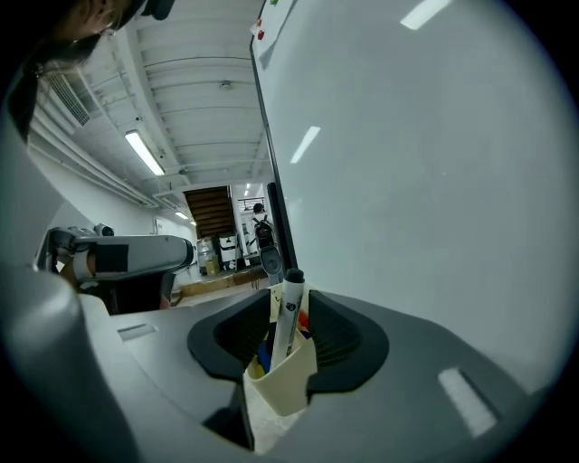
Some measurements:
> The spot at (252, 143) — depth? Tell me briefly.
Looks like 7.5 ft.
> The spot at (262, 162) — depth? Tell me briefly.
Looks like 9.4 ft.
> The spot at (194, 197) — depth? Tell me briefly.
Looks like 10.8 ft.
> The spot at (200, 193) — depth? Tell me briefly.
Looks like 11.0 ft.
